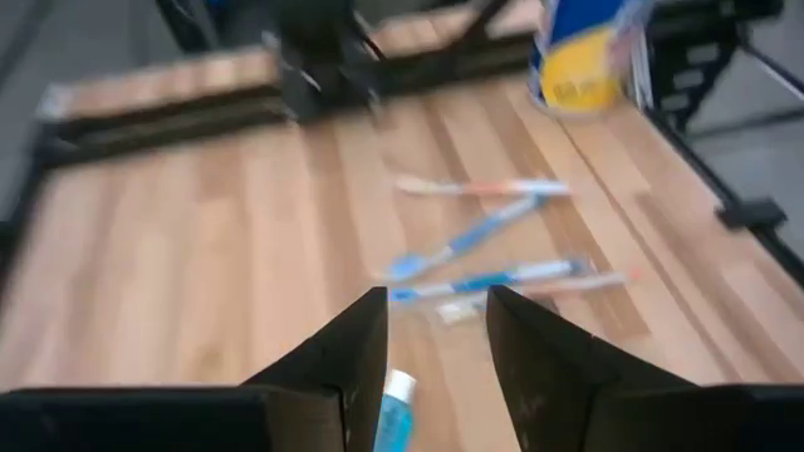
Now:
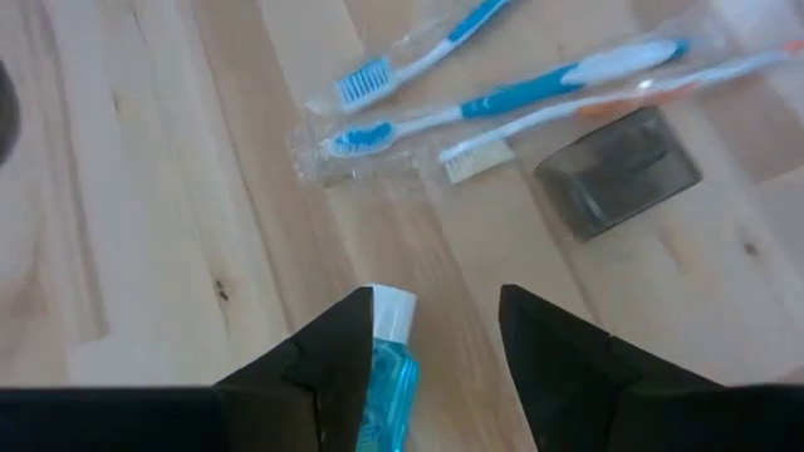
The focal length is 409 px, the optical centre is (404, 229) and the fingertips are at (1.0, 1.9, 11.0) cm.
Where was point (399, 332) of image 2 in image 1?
[406, 397]
